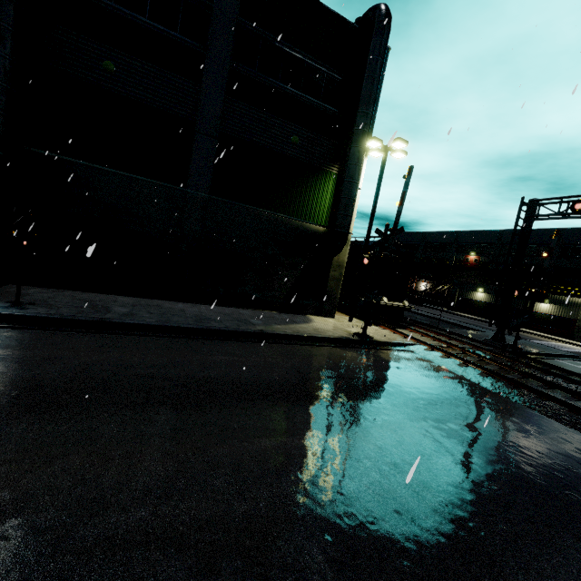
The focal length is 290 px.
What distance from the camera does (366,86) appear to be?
14.1 meters

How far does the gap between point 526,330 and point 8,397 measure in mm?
44428

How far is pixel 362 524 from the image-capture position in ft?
11.6

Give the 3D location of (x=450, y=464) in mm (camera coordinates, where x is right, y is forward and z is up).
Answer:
(2820, 5113, -3060)

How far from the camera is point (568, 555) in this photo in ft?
12.0

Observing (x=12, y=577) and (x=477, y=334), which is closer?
(x=12, y=577)

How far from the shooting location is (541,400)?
917 centimetres

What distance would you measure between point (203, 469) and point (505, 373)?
1278cm

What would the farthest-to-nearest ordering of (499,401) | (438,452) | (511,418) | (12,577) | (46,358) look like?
(499,401) → (511,418) → (46,358) → (438,452) → (12,577)

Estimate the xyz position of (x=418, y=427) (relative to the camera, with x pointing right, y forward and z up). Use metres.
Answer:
(2.77, 6.26, -2.94)

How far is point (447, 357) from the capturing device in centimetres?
1244

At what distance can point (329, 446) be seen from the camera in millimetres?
4973

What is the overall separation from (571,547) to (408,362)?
7.66m

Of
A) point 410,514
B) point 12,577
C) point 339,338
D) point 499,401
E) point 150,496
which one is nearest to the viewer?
point 12,577

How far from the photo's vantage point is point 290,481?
13.1ft

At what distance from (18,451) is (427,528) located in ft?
17.1

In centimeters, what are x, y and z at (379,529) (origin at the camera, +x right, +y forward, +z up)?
(108, 350, -288)

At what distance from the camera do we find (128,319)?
30.1ft

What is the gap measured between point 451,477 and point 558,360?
2028cm

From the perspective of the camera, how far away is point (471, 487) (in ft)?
15.1

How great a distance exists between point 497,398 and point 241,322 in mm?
8983

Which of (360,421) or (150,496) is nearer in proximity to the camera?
(150,496)
